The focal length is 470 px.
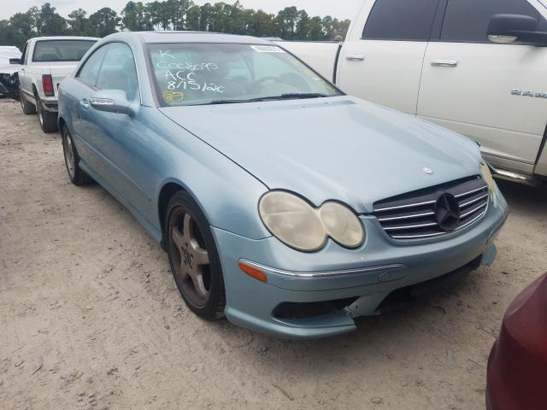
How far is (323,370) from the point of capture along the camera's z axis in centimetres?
219

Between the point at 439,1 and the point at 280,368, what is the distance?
3.77m

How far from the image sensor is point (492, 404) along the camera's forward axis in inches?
53.6

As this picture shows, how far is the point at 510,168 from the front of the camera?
3.92 meters

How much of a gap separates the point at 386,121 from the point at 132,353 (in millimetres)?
1993

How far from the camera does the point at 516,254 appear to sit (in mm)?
3246

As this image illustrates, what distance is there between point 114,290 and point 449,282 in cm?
192

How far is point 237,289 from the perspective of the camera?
209 centimetres

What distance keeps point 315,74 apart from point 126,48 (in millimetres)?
1461

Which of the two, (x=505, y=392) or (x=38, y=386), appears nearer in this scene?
(x=505, y=392)

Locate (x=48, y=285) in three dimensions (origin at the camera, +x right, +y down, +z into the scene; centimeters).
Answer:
(-139, 50, 289)

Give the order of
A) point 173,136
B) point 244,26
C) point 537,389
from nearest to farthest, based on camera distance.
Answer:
point 537,389, point 173,136, point 244,26

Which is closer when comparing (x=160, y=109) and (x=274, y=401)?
(x=274, y=401)

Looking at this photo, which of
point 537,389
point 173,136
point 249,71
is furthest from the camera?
point 249,71

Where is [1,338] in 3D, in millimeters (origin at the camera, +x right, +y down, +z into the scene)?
(-1403, 689, 2410)

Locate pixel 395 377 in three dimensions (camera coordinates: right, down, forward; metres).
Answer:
(0.56, 0.79, 2.13)

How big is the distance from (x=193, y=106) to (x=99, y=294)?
4.17 ft

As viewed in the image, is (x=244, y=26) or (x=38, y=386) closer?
(x=38, y=386)

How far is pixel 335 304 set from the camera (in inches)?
82.0

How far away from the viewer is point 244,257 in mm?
1995

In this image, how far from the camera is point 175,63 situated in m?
3.15

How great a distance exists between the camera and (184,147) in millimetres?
2451

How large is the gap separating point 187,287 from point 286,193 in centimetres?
97
